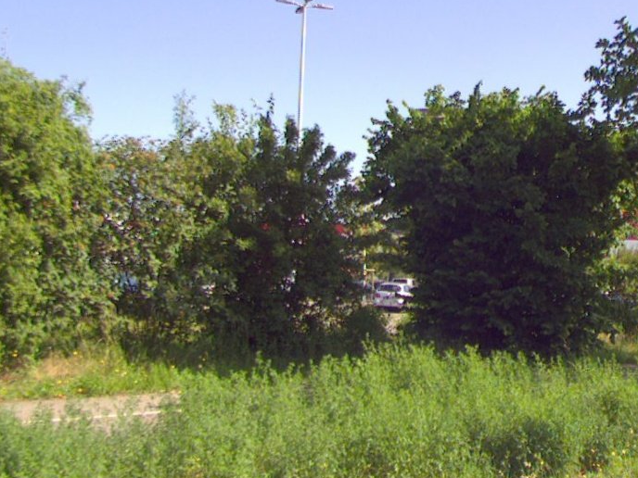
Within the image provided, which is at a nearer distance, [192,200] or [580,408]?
[580,408]

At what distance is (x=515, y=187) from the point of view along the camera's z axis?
1560cm

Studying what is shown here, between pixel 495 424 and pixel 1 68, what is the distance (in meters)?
8.96

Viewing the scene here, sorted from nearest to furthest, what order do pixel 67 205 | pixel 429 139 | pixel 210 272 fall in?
pixel 67 205 < pixel 210 272 < pixel 429 139

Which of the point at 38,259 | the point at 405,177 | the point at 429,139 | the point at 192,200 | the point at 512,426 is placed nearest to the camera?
the point at 512,426

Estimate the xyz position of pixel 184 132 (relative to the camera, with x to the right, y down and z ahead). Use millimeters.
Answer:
(-2041, -1580, 14744)

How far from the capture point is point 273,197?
14.3 metres

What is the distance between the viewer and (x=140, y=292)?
14385 mm

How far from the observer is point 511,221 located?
17.0 m

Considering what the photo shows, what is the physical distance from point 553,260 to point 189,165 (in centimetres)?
621

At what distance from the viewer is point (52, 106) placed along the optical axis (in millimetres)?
12283

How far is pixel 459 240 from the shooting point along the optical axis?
15963mm

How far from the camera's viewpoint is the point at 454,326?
17.3m

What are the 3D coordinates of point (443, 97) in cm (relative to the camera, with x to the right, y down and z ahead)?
(255, -275, 1860)

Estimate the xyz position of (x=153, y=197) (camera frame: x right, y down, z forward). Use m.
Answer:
(-2.25, -0.54, 13.22)

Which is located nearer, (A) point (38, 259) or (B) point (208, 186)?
(A) point (38, 259)

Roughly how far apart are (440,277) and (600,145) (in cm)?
388

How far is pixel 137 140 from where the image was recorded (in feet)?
45.8

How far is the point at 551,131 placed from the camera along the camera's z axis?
16567 mm

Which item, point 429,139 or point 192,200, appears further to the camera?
point 429,139

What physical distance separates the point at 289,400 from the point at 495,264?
986 cm

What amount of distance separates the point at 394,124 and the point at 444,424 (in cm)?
1267

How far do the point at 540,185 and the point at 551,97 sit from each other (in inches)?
61.9
